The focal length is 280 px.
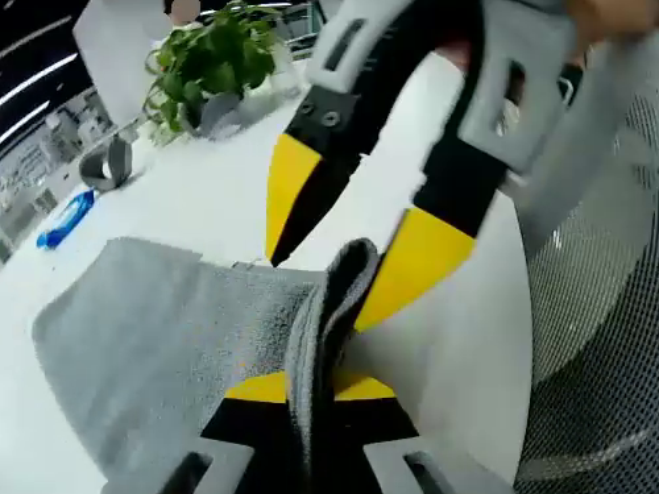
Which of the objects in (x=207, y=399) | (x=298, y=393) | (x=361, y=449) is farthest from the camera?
(x=207, y=399)

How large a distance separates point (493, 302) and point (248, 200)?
248mm

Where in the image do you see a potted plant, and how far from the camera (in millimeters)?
[214, 54], 448 millimeters

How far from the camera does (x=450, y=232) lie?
74 millimetres

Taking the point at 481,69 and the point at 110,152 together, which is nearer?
the point at 481,69

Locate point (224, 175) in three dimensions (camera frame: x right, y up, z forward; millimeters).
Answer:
(-141, 96, 350)

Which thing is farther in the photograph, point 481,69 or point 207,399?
point 207,399

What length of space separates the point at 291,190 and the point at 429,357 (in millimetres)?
112

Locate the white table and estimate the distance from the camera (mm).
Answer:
[198,189], 340 mm

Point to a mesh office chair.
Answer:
(633,319)

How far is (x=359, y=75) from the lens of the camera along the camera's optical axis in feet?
0.271

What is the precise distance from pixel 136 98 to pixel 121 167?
2939 millimetres

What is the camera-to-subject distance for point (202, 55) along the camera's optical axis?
0.445 meters

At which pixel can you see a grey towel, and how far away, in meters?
(158, 332), 0.174 meters

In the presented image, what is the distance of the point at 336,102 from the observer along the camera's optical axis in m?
0.087

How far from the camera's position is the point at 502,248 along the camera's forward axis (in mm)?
178

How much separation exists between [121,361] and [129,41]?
11.552 ft

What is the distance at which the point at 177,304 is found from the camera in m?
0.192

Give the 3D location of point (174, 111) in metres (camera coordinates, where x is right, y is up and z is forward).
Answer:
(-0.362, 0.320, 0.526)

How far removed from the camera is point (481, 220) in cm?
7.1

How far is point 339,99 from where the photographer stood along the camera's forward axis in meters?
0.086
